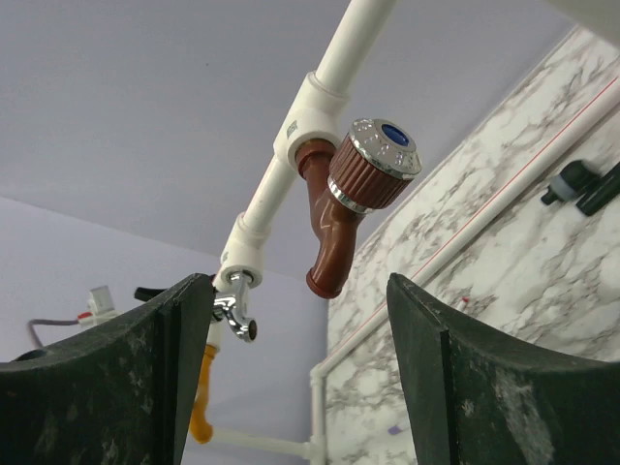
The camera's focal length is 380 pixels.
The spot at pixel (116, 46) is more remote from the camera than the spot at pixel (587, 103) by 11 cm.
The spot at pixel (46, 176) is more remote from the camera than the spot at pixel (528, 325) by 36 cm.
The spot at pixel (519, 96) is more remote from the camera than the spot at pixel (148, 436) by 54 cm.
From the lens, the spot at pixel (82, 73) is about 65 cm away.
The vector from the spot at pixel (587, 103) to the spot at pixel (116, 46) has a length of 71 cm.
